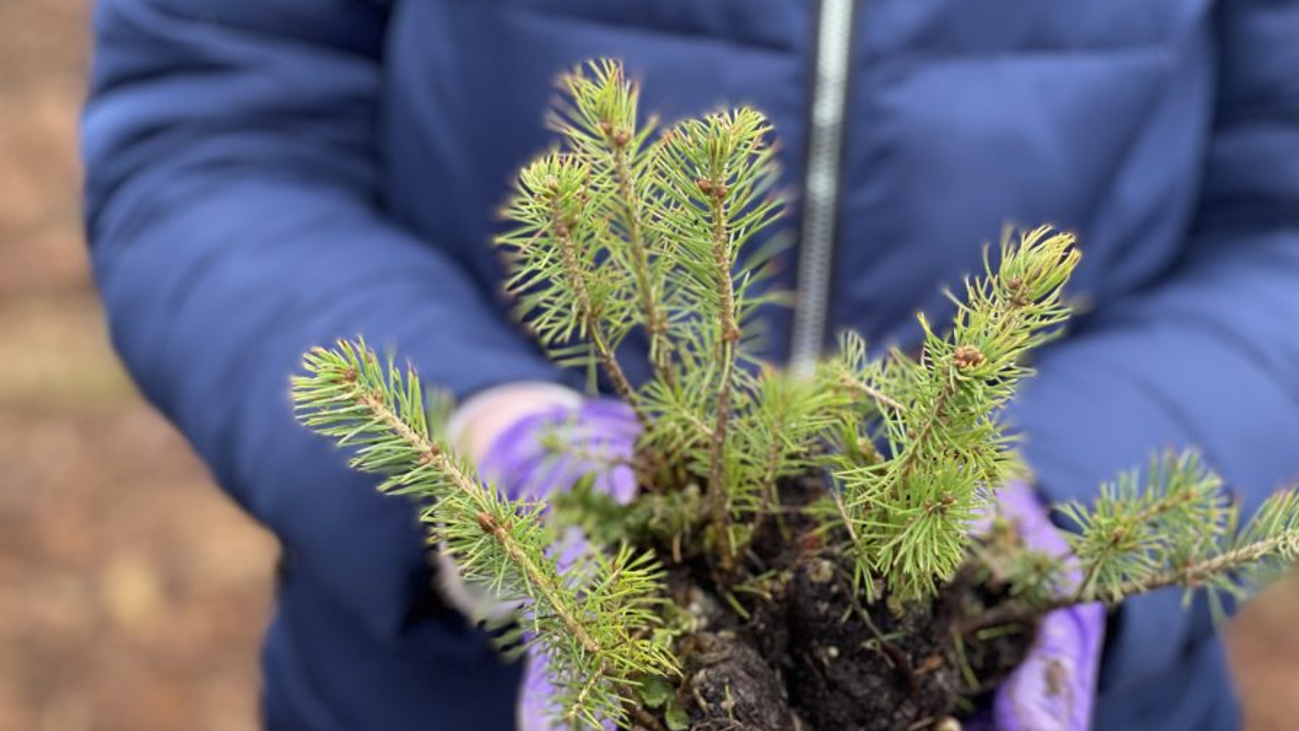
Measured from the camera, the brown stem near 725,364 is 54.3 cm away.
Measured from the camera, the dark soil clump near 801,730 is 57.9 cm away.
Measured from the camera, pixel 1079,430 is 70.3 cm away.
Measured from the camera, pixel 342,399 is 48.7 cm away.
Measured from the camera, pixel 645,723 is 55.1 cm away.
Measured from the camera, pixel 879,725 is 58.7 cm away.
